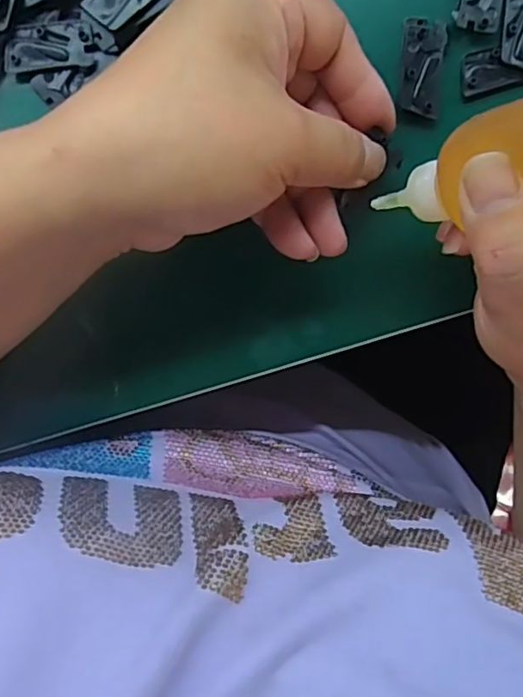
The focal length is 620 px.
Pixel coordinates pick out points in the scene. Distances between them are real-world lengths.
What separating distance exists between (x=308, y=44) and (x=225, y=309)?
108 millimetres

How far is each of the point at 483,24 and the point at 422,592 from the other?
0.710 ft

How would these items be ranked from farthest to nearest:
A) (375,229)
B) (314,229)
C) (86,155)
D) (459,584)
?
(375,229) > (314,229) > (459,584) > (86,155)

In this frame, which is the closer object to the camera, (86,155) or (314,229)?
(86,155)

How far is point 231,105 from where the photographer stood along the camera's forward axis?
17.7 centimetres

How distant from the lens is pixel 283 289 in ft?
0.857

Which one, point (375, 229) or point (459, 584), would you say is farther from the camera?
point (375, 229)

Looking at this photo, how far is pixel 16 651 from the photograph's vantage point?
156 millimetres

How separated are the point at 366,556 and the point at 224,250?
0.435ft

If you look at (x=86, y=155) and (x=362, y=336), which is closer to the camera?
(x=86, y=155)

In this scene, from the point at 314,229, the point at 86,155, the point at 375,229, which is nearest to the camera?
the point at 86,155

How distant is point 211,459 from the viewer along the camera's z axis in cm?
26.1

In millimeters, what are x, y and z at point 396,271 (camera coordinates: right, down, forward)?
(57, -33, 259)

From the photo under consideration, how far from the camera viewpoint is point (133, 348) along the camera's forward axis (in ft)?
0.874

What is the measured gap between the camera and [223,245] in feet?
0.848

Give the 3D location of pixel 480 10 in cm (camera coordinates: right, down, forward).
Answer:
(8.7, -13.5, 24.5)

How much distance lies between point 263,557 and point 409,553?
48mm

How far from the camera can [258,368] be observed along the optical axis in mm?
270

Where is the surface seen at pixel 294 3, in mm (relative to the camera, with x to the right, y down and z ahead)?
(10, -110, 195)

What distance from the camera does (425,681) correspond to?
0.173 m

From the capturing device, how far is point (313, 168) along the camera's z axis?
0.196 m

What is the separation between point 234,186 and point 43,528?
119 millimetres

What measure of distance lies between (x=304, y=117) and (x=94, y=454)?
14.9 cm
